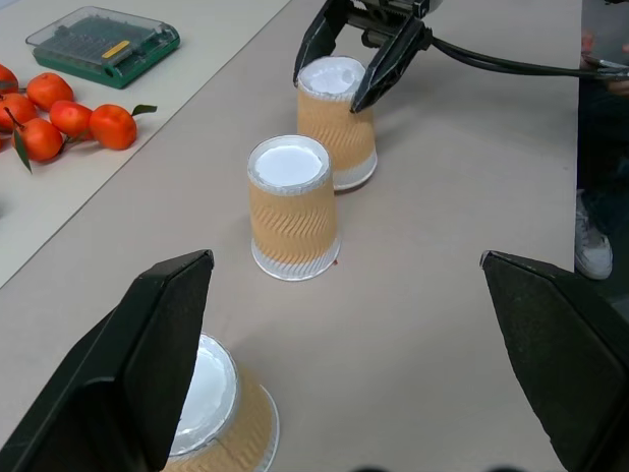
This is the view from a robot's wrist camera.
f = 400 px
Relative to the camera, is the surface at (x=536, y=246) nearer than the surface at (x=213, y=98)? Reply YES or NO. -> YES
please estimate depth for the surface at (x=67, y=82)
(in cm) Round it. Spell it out. -> Forty-eight centimetres
What's the distance to the surface at (x=322, y=91) from the camera position (cm)? Round it. Spell it out. -> Twenty-nine centimetres
Range to the surface at (x=402, y=348) (cm)? Round it. Spell it out. -> Twenty-six centimetres
What's the distance from my viewpoint to the surface at (x=496, y=194) (cm)? Round it. Spell it out. -> Thirty-five centimetres
What's the depth of the surface at (x=401, y=69) in this frame (cm)? Round it. Spell it out. -> Twenty-nine centimetres
